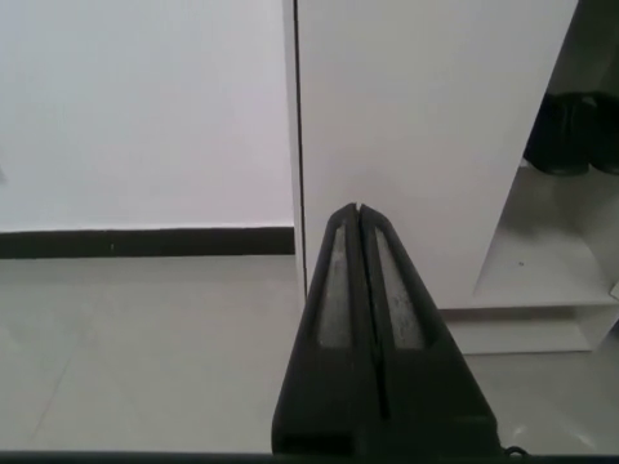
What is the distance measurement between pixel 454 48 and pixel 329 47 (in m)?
0.10

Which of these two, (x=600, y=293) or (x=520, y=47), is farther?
(x=600, y=293)

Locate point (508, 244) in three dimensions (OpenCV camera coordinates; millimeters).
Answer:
(298, 18, 611)

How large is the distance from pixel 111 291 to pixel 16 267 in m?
0.20

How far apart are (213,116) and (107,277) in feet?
1.12

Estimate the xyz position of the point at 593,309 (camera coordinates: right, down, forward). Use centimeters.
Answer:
(42.4, 11.6, 59.9)

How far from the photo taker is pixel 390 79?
0.34m

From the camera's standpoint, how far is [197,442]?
53.4 cm

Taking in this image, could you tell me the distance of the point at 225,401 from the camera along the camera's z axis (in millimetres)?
572

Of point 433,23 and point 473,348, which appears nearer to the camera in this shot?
point 433,23

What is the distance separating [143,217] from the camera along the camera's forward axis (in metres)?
0.70

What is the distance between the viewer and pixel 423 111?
1.177ft

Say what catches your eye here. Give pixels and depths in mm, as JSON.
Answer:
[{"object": "pale tiled floor", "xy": [106, 348], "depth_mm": 631}]

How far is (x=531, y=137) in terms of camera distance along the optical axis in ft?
1.55

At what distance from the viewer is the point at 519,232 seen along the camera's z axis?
0.63 meters

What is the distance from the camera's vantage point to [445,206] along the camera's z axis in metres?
0.43

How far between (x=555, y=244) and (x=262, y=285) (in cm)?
46.3

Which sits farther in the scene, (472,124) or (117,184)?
(117,184)
